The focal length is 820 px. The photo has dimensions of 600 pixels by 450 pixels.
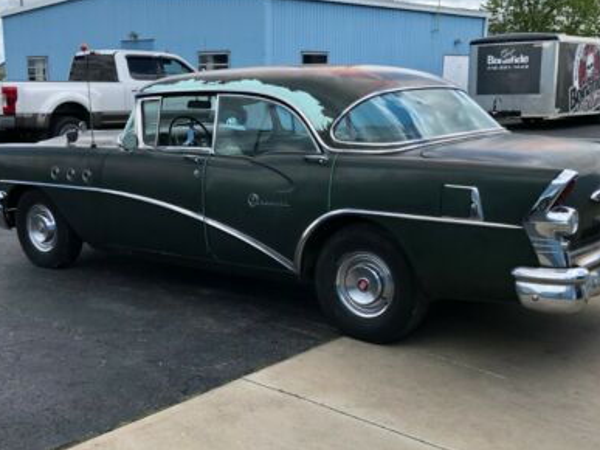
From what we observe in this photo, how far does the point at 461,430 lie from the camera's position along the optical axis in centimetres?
397

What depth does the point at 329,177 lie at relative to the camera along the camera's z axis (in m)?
5.03

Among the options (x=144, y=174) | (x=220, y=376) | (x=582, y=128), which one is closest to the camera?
(x=220, y=376)

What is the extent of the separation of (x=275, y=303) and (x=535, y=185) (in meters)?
2.36

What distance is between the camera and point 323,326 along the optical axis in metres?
5.50

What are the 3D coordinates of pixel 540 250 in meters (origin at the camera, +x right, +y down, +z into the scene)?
(1.22, 0.14, 4.32)

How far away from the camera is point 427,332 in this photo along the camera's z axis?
17.6ft

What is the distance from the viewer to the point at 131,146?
6.16 metres

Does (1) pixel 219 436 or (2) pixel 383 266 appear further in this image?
(2) pixel 383 266

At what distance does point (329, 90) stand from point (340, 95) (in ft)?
0.28

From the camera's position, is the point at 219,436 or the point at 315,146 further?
the point at 315,146

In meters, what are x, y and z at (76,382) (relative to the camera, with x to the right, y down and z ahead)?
(-1.23, 0.87, 4.41)

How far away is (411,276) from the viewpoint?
486 cm

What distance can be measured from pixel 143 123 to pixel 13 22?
2677 centimetres

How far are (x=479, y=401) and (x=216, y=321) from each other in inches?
77.3

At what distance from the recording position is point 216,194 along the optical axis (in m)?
5.55

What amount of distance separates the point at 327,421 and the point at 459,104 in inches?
109

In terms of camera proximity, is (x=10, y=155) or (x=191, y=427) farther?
(x=10, y=155)

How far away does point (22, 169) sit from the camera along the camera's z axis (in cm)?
672

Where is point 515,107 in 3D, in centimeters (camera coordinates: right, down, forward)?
(642, -348, 2551)

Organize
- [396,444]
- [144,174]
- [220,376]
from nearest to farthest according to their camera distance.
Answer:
[396,444] → [220,376] → [144,174]

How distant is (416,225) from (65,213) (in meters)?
3.16

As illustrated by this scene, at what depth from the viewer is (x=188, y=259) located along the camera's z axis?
5895 mm
